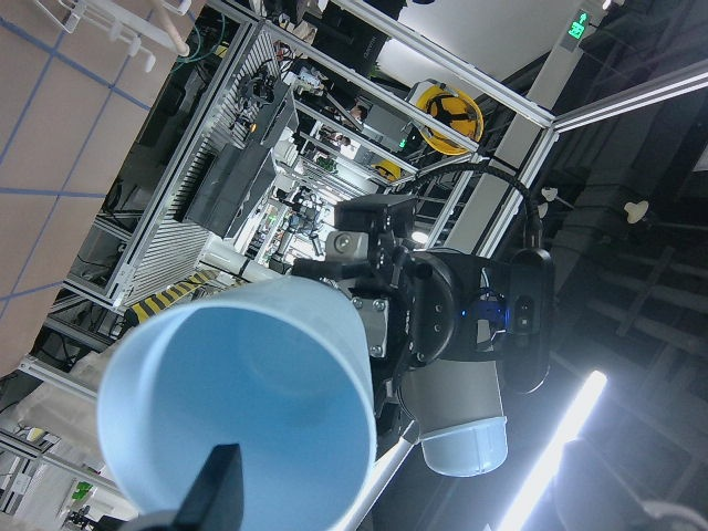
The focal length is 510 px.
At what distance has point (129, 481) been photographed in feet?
0.478

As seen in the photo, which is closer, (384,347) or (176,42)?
(384,347)

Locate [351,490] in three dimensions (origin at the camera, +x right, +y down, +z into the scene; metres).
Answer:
(-0.002, 0.069, 0.158)

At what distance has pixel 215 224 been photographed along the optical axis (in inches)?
80.84

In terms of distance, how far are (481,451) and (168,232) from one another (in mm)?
1880

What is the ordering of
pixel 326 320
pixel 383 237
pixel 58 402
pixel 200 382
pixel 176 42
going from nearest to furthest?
1. pixel 326 320
2. pixel 200 382
3. pixel 383 237
4. pixel 176 42
5. pixel 58 402

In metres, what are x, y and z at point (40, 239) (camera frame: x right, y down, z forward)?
(-0.656, -0.058, 1.060)

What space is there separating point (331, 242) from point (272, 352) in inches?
2.31

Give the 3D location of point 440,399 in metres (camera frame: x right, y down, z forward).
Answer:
(0.061, 0.096, 0.373)

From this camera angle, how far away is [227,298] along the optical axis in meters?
0.146

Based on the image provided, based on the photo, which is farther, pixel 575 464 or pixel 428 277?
pixel 428 277

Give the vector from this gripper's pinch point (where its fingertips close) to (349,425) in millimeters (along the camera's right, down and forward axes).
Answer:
(-15, -1, 22)

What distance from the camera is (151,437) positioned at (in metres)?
0.164

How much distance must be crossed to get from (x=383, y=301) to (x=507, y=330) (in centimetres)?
10.1

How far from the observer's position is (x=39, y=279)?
3.773 ft

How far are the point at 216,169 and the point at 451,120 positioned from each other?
94.8 cm

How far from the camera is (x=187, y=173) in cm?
190.1

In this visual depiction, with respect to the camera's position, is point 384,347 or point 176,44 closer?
point 384,347

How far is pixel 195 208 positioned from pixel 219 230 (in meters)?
0.129

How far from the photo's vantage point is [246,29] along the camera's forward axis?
6.035ft

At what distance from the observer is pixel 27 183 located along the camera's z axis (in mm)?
907

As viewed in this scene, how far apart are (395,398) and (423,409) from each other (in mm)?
132

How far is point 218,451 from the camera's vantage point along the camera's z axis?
137 millimetres

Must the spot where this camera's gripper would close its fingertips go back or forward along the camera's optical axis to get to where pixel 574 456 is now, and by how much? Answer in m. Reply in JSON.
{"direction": "back", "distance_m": 0.027}

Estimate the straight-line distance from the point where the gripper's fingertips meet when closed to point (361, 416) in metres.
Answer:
0.019

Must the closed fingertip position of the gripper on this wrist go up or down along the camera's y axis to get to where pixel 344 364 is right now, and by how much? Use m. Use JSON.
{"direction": "up", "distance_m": 0.031}

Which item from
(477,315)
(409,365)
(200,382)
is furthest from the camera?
(477,315)
